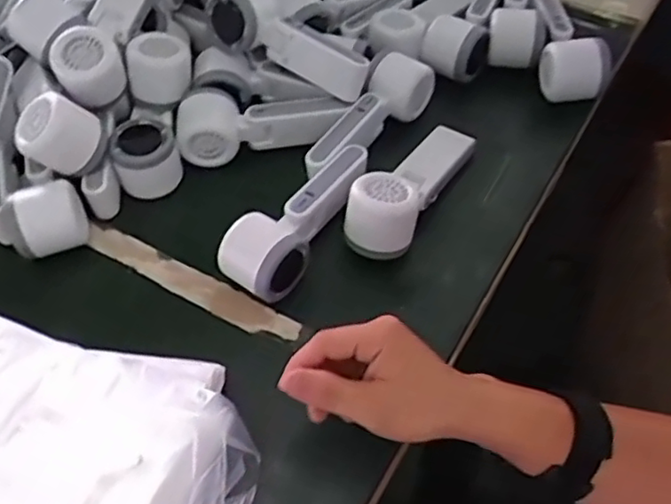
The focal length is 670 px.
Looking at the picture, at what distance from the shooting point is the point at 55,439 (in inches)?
16.78

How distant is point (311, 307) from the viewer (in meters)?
0.60

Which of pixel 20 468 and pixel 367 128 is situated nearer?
pixel 20 468

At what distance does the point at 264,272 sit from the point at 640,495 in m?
0.31

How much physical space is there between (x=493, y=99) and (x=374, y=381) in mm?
375

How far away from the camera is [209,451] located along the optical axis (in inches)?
15.71

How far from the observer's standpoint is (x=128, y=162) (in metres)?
0.59

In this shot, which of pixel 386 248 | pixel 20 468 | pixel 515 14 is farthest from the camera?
pixel 515 14

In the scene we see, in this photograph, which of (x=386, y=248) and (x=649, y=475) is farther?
(x=386, y=248)

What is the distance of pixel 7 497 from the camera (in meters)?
0.41

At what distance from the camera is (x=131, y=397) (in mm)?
442

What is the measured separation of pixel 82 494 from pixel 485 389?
0.26 meters

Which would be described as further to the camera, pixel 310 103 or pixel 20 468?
pixel 310 103

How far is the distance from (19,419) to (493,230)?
41.3 centimetres

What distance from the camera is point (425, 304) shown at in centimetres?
58.4

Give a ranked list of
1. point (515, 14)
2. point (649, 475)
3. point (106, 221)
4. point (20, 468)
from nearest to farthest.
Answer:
1. point (20, 468)
2. point (649, 475)
3. point (106, 221)
4. point (515, 14)

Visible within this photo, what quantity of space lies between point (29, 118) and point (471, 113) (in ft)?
1.32

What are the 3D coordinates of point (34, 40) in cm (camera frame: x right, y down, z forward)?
(-27.8, -19.5, 61.9)

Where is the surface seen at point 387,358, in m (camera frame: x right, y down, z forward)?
(0.033, 0.067, 0.421)

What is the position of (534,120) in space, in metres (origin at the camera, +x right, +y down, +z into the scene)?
(0.197, -0.131, 0.665)

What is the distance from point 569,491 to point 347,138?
0.34 meters

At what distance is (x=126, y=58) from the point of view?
623 millimetres

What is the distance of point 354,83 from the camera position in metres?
0.62
